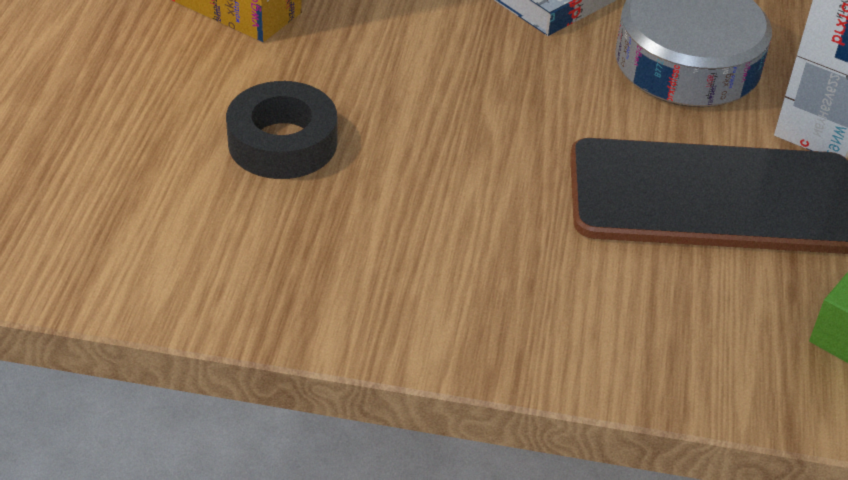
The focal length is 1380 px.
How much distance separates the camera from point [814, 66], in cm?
about 72.0 cm
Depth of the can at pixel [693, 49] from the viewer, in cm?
about 75.7 cm
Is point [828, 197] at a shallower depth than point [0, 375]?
yes
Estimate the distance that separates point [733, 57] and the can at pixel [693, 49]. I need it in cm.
about 2.2 cm
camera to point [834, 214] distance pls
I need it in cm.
about 70.7 cm
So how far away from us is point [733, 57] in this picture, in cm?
about 75.5 cm
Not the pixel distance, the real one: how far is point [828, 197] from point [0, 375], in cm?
about 126.7 cm
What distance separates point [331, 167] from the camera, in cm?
about 72.8 cm
